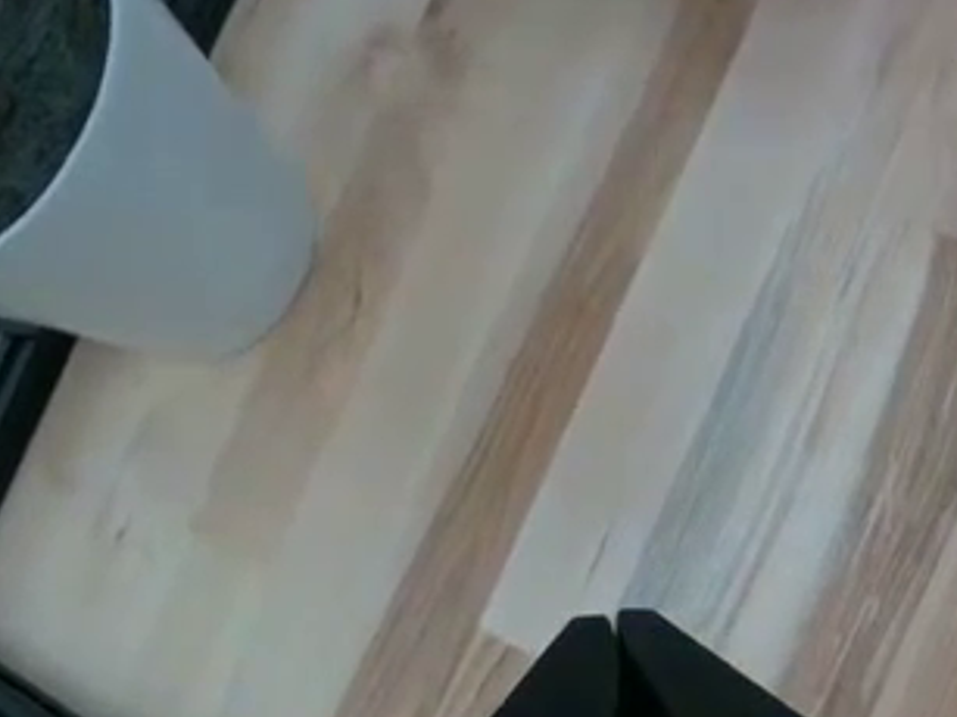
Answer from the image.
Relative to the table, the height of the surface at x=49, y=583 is 0.0 centimeters.
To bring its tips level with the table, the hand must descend 23.1 centimeters.
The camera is 33.9 centimeters above the table.
